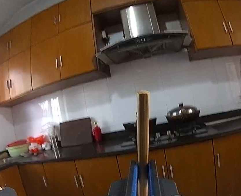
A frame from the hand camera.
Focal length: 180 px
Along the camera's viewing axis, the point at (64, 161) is 148.8 centimeters out.
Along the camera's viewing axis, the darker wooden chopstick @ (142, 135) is 10.5 centimeters out.
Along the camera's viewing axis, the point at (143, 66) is 197.8 centimeters out.
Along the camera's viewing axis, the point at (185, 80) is 185.3 centimeters out.
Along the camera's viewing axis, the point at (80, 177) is 144.4 centimeters out.
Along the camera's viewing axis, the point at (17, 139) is 237.3 centimeters out.
